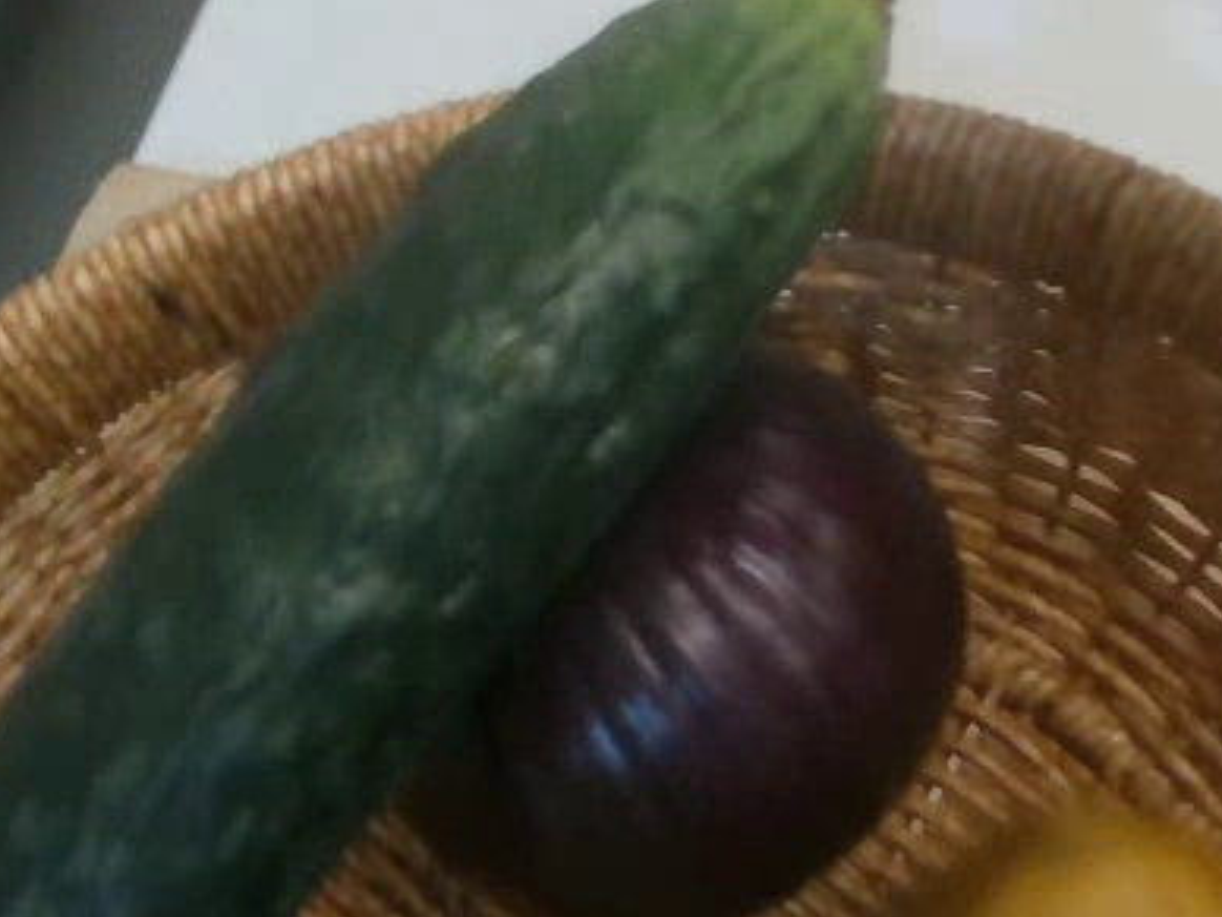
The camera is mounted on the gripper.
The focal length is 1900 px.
Prompt: For a person standing where the camera is and facing the same way, which hand, right or left, is nearer to the wicker basket at column 1214, row 587?
Response: right

Prompt: Turning the image 90 degrees counterclockwise, in which half would the long green cucumber land, top or bottom?
Response: bottom

Prompt: Suppose a fan blew on the wicker basket at column 1214, row 587 from the side that faces the centre of the picture. Which way would it get pushed, right or left?
Response: right

Prompt: If this image were displayed mirrored, would the long green cucumber show up on the right or left half?
Response: right

